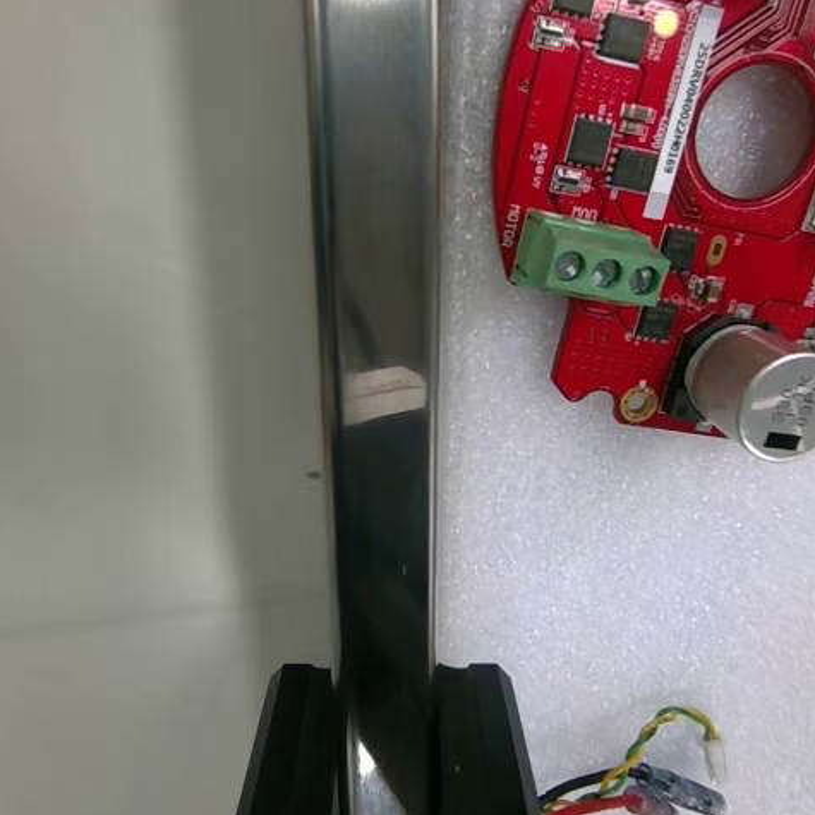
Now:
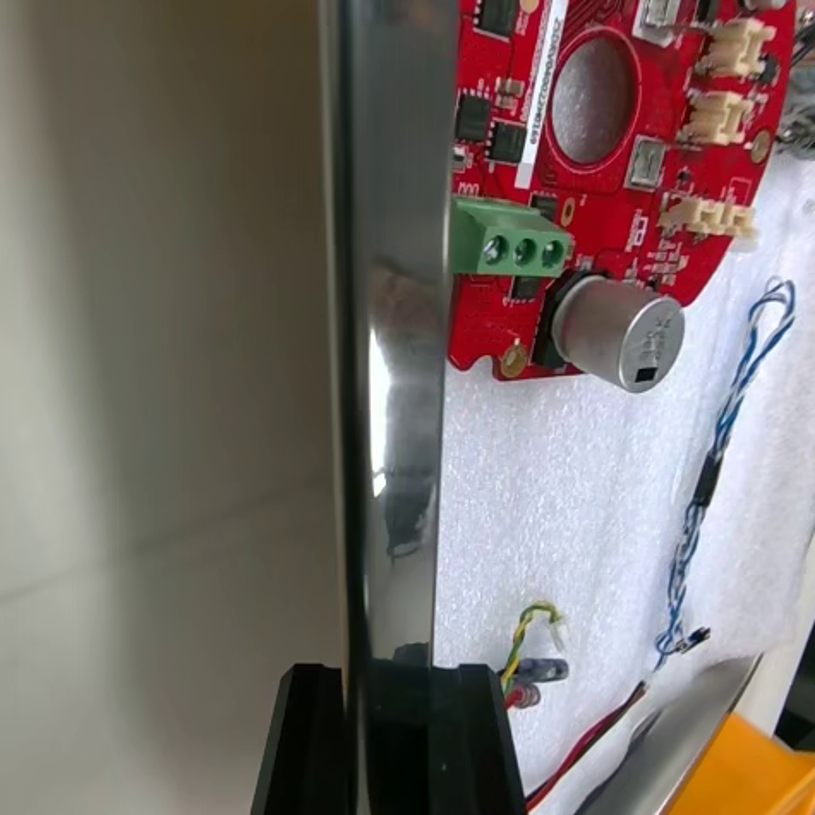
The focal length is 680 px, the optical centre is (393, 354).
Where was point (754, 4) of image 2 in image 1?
out of view
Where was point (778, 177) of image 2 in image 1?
out of view
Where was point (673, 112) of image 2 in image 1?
out of view
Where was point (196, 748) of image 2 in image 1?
out of view
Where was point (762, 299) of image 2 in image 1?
out of view
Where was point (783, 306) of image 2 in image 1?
out of view
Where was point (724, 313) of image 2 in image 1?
out of view
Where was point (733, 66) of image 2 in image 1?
out of view
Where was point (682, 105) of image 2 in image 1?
out of view
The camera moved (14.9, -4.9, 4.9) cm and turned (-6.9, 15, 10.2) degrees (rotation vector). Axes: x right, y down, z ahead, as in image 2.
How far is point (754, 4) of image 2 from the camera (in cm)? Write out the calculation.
Match in image 1: out of view, so can't triangulate
Depth by eye ≈ 16.5 cm
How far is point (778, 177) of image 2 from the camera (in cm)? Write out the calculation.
Match in image 1: out of view, so can't triangulate
Depth by eye ≈ 22.4 cm
